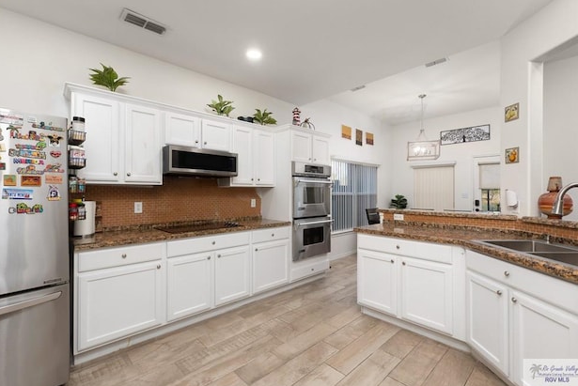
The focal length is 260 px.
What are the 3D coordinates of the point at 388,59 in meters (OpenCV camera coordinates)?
(1.15, -1.55, 2.96)

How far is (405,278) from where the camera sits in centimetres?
237

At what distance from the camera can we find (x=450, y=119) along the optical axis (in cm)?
585

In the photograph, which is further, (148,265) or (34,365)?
(148,265)

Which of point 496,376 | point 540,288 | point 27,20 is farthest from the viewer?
point 27,20

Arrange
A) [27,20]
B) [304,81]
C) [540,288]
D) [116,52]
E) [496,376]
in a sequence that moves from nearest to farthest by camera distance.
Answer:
[540,288] → [496,376] → [27,20] → [116,52] → [304,81]

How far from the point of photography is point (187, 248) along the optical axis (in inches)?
99.4

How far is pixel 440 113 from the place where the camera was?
5.73 meters

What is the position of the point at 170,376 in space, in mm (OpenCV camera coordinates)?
(-847, 1310, 1874)

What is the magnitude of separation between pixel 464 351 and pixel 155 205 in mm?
3257

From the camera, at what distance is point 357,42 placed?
8.69ft

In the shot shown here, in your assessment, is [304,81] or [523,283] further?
[304,81]

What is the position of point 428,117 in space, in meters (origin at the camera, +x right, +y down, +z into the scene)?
(3.30, -1.79, 6.08)

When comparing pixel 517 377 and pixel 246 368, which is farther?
pixel 246 368

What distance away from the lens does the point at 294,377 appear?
1.85 meters

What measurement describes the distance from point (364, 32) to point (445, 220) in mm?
2059

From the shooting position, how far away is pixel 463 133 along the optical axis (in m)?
5.66

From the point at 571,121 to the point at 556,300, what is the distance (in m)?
2.85

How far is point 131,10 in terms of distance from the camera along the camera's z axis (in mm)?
2202

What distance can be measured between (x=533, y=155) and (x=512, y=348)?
1673 millimetres

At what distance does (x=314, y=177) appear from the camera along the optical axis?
12.6 feet

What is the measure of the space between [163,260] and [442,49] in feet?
11.6

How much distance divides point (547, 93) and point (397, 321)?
3290mm
